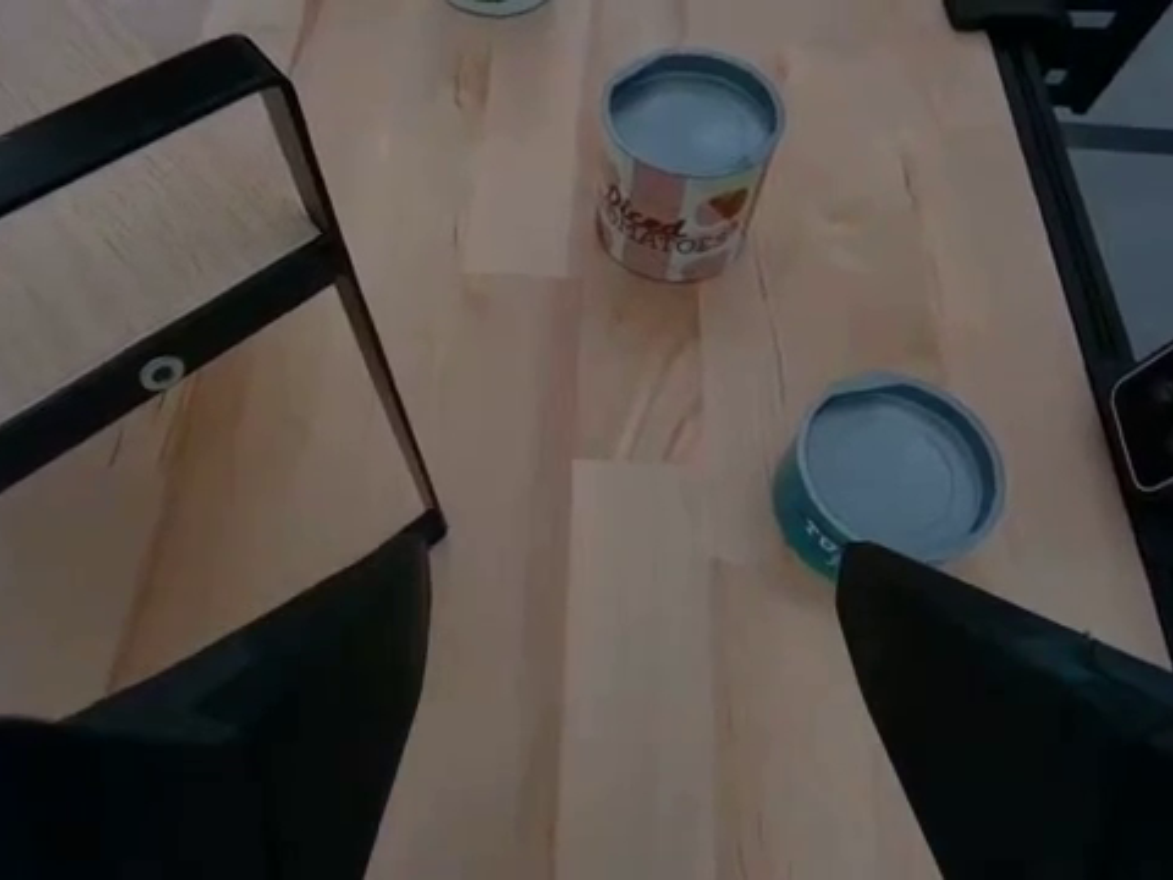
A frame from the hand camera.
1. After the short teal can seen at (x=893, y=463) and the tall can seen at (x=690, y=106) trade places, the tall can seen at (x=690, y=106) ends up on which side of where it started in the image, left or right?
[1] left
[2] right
[2] right
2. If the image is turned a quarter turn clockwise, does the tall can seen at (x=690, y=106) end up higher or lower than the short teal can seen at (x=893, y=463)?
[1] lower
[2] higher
[2] higher
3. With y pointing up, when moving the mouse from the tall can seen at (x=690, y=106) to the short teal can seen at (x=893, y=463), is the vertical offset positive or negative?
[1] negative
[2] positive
[1] negative
